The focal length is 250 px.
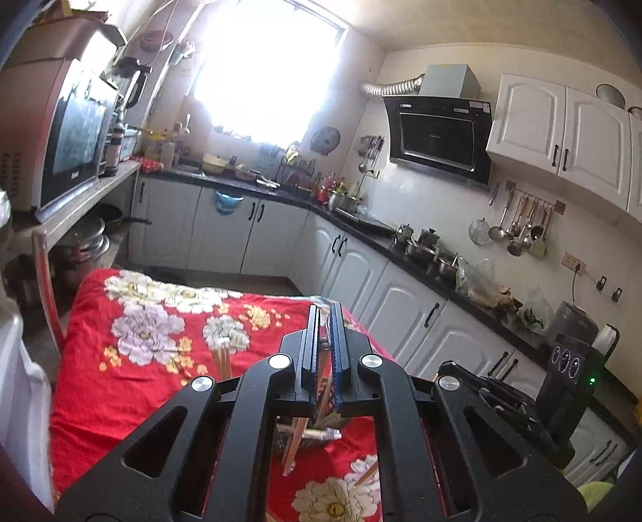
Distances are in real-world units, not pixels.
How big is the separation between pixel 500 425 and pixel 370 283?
1308 millimetres

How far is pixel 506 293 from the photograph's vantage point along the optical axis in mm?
922

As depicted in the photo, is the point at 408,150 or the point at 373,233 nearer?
the point at 373,233

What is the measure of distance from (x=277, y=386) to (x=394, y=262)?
1.195m

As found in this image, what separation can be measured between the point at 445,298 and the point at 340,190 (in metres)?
1.380

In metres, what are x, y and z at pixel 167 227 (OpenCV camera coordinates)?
(-0.950, -0.176, 1.327)

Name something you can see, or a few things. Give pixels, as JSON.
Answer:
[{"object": "wooden stick", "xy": [295, 445]}]

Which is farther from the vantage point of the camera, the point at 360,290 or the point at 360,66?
the point at 360,66

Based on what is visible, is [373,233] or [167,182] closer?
[167,182]

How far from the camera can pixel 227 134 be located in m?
1.762

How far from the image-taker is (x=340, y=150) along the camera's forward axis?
90.62 inches

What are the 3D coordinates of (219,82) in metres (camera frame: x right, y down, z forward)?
(-0.837, -1.439, 1.550)

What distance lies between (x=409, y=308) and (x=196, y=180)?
4.524ft

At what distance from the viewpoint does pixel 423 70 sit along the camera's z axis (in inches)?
65.34

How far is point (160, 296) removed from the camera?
49.2 centimetres

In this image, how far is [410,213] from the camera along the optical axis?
175.6 centimetres

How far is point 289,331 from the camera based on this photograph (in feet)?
1.979

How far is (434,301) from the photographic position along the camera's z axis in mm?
1010
